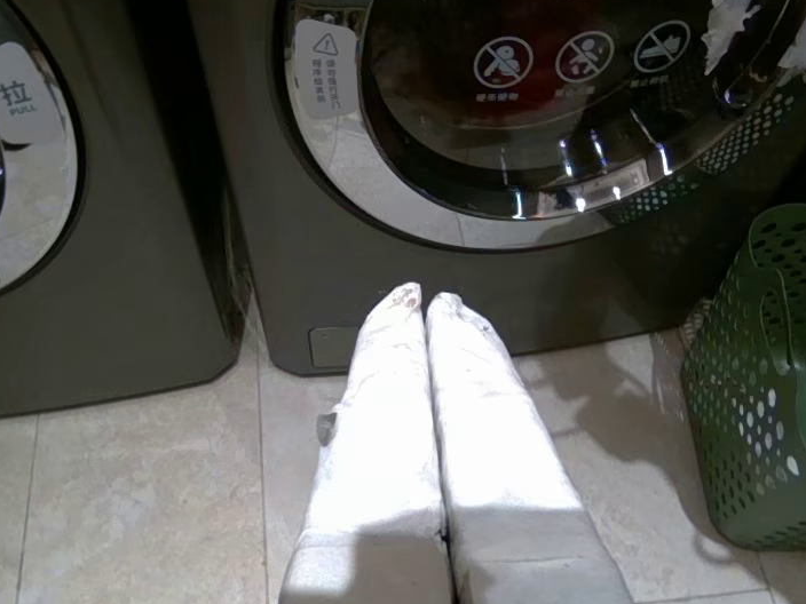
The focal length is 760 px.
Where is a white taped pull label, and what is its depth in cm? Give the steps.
Pixel: (326, 86)
Endpoints: (294, 70), (355, 68)
Size in the image = √((355 - 294)² + (70 - 68)²) = 61 px
Actual size ≈ 5.2 cm
Distance from the camera = focal length · actual size / size in the image = 760 · 5.2 / 61 = 64.8 cm
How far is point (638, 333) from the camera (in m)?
1.149
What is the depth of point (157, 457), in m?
1.099
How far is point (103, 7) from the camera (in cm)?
60.8
